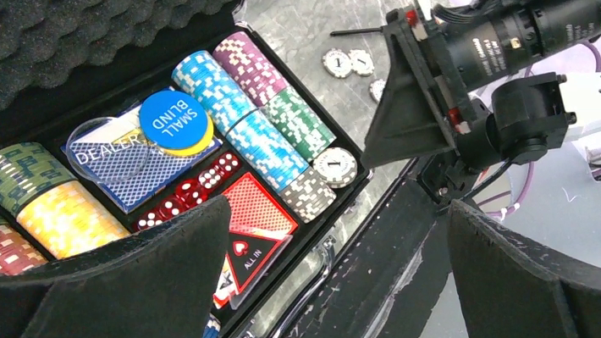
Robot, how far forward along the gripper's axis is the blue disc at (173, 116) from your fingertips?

5.0 in

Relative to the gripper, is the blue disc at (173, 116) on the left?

Yes

